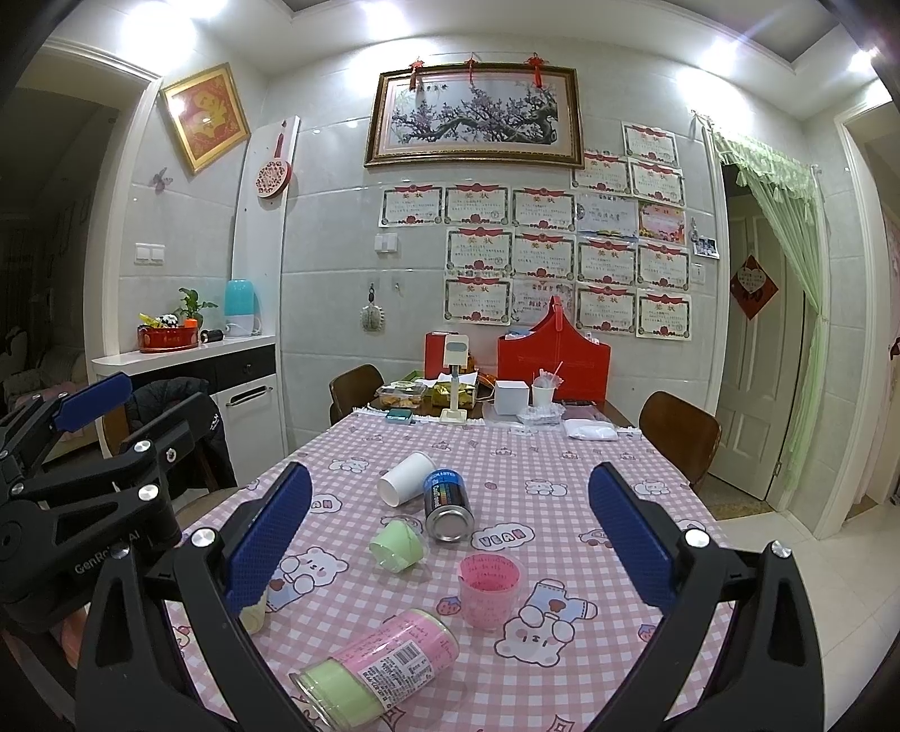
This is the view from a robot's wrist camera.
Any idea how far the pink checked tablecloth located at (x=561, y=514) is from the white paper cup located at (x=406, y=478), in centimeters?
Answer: 25.8 centimeters
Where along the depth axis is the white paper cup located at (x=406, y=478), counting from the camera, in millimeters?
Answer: 529 millimeters
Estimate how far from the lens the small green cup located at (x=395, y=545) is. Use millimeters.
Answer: 365 millimeters
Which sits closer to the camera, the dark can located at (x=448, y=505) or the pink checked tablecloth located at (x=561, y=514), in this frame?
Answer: The dark can
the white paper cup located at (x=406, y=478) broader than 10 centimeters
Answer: Nope
